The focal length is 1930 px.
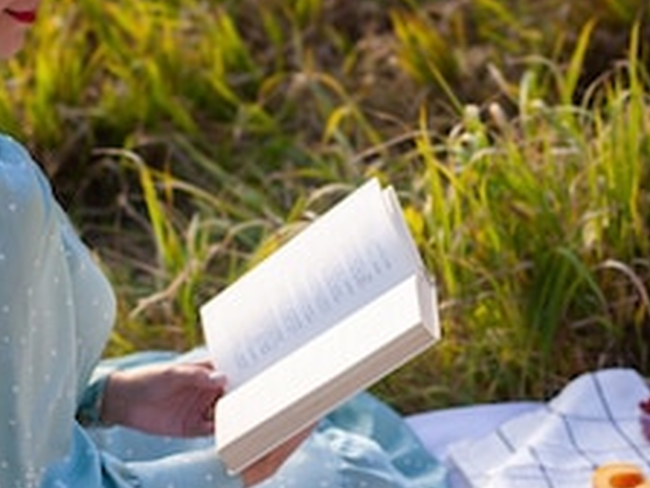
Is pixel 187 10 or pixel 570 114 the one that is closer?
pixel 570 114

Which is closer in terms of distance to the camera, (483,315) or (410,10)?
(483,315)

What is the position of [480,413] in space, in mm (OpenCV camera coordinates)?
(301, 330, 3739)

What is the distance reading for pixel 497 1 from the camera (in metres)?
4.86

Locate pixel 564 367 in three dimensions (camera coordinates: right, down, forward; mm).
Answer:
(482, 248, 3881)

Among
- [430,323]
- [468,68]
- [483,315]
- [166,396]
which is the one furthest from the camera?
[468,68]

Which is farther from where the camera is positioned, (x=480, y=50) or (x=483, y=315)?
(x=480, y=50)

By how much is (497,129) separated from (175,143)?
0.77m

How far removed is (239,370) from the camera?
9.01 feet

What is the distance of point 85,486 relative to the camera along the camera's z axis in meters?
2.70

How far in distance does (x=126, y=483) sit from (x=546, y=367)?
1289 millimetres

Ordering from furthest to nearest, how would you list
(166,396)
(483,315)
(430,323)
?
(483,315) > (166,396) > (430,323)

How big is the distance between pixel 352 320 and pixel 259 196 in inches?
70.4

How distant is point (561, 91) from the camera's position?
4.33 m

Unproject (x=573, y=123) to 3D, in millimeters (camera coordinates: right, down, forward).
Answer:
(523, -253, 4088)

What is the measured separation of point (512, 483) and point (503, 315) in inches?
24.7

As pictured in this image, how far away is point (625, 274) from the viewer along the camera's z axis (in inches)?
151

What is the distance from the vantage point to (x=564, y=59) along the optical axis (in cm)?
477

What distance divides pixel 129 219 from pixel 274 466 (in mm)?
1978

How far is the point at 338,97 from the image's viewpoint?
474cm

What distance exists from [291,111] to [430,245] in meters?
0.95

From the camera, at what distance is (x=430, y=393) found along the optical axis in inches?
152

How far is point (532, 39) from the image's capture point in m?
4.65
